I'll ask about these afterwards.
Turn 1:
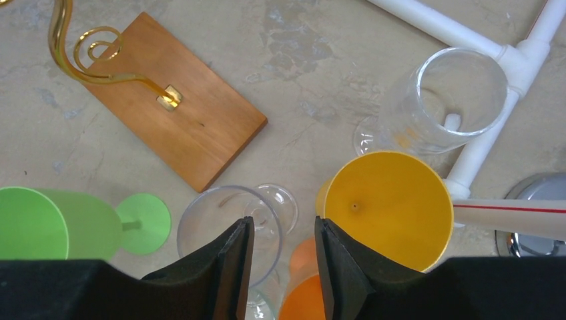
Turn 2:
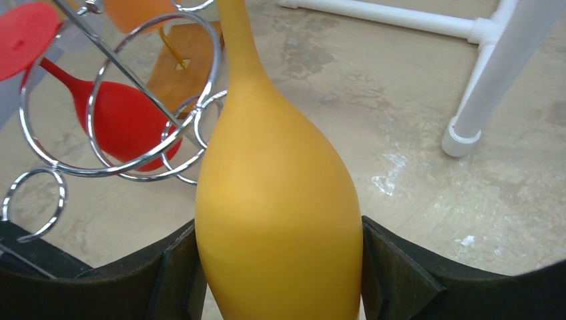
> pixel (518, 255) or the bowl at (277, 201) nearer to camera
the bowl at (277, 201)
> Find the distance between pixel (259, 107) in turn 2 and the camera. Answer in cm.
9.3 cm
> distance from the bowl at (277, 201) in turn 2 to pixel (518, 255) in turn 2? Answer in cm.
34.6 cm
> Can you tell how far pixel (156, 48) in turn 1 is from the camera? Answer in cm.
35.7 cm
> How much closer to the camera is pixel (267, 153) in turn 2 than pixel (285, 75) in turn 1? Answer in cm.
27.8 cm
